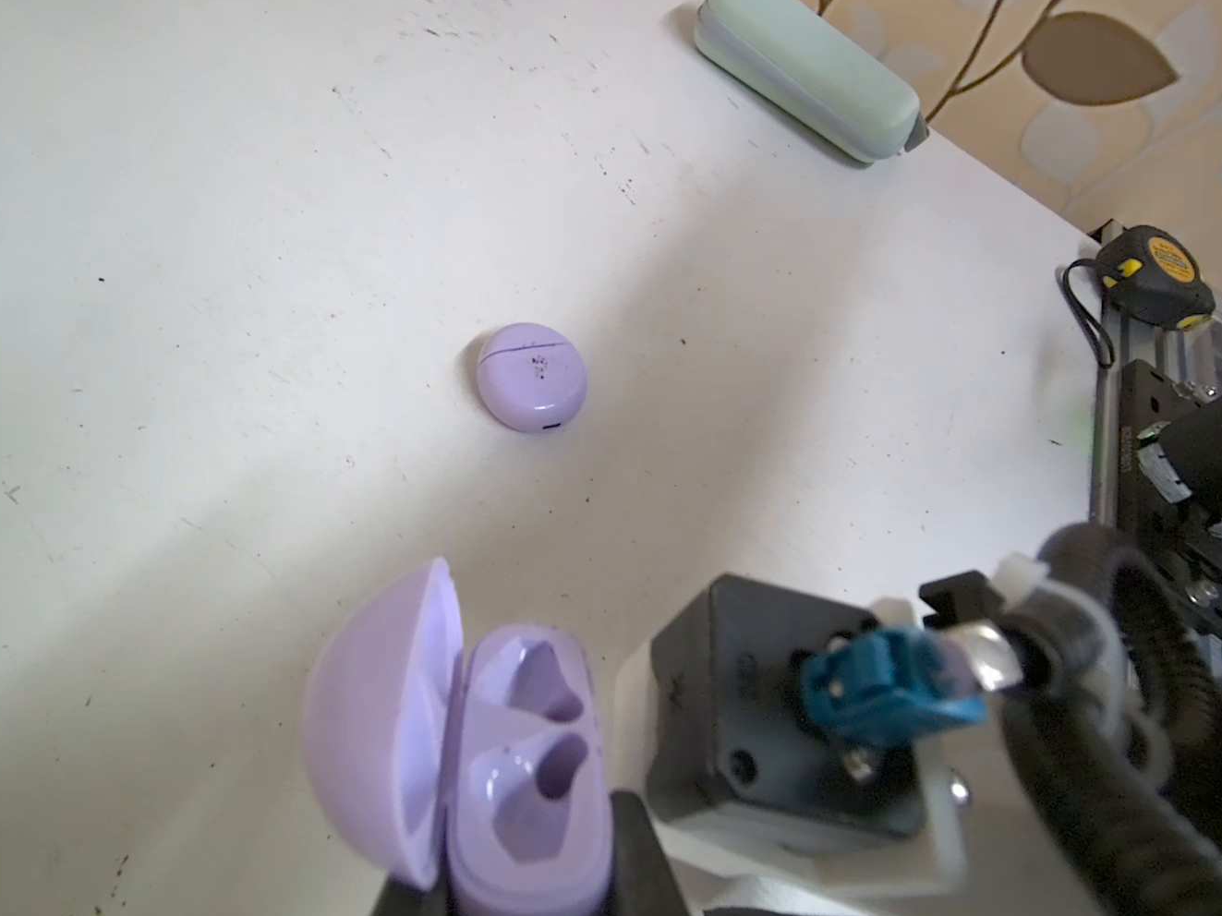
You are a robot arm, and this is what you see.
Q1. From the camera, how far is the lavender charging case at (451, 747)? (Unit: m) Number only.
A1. 0.086

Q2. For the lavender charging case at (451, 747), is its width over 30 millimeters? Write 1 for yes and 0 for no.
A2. 1

